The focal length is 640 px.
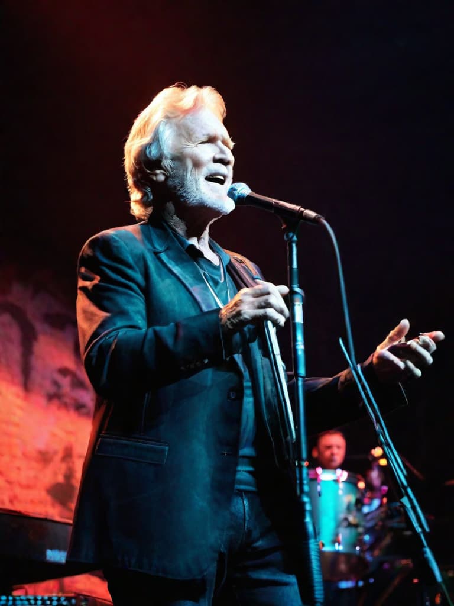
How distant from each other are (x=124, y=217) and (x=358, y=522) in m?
3.51

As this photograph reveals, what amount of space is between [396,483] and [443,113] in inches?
164

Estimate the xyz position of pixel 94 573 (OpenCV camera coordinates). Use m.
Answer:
(-1.09, 2.21, 5.23)

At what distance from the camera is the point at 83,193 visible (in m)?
5.24

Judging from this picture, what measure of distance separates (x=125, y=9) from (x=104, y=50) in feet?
1.15

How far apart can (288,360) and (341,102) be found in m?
2.85

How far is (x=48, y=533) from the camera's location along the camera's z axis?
3039 millimetres

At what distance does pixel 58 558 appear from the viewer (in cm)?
302

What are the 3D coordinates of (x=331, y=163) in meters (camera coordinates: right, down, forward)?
(0.89, -1.18, 5.40)

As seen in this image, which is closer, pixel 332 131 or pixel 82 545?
pixel 82 545

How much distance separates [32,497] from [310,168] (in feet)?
11.3

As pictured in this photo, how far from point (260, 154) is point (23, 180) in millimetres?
1901

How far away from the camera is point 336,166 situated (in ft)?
17.8

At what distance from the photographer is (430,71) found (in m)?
4.70

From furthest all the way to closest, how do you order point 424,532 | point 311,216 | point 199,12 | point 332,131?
point 332,131 → point 199,12 → point 311,216 → point 424,532

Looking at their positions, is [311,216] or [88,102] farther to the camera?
[88,102]

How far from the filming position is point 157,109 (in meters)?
2.38

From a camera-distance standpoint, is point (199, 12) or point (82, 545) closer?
point (82, 545)

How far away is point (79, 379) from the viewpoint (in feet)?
18.2

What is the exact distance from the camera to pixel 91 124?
4.88 metres

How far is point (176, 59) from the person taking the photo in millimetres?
4637

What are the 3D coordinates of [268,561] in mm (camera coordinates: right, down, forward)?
(118, 743, 1832)

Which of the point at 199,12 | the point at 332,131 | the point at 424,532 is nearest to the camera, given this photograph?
the point at 424,532
